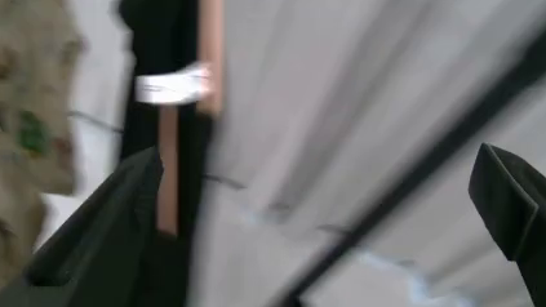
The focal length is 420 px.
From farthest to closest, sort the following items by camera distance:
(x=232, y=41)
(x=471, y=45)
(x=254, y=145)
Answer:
(x=254, y=145)
(x=232, y=41)
(x=471, y=45)

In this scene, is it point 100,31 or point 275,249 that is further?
point 275,249

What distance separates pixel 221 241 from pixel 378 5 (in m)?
0.803

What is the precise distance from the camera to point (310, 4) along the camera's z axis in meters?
0.835

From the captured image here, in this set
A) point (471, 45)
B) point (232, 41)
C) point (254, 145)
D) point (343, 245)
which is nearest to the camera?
point (343, 245)

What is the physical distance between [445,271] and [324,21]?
3.081 feet

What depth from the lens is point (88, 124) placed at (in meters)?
1.327

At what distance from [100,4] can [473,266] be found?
1289 mm

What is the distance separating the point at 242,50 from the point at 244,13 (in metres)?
0.101

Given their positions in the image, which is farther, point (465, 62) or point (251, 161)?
point (251, 161)

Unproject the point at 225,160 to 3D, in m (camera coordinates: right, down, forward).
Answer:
(-0.147, 0.022, 1.306)

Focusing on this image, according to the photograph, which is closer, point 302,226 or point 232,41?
point 232,41

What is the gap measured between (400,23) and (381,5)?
0.054 m

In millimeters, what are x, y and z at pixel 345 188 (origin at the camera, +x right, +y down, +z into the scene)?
(210, 102, 1200)

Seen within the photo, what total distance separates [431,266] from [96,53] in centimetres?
120.0

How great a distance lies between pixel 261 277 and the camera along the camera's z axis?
1.237 meters

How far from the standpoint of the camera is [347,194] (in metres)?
1.216

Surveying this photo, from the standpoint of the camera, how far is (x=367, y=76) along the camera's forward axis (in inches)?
36.18

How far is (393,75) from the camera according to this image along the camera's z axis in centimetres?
89.6

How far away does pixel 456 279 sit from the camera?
1347mm

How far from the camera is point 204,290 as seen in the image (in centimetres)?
116.2

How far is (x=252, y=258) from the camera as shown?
126.4 cm

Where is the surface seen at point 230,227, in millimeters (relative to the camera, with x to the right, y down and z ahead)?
(-132, 231, 1299)
